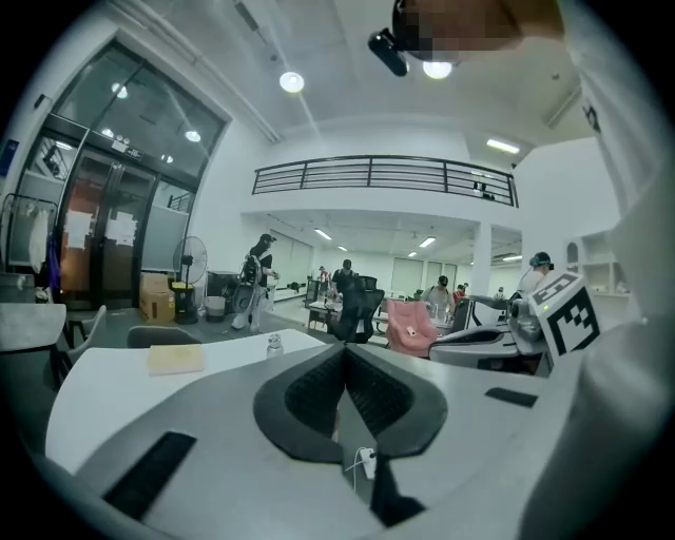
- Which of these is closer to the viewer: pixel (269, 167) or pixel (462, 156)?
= pixel (462, 156)
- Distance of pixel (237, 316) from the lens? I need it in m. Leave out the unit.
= 2.49
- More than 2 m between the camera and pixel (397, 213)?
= Yep.
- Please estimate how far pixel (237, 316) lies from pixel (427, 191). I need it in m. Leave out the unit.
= 4.12
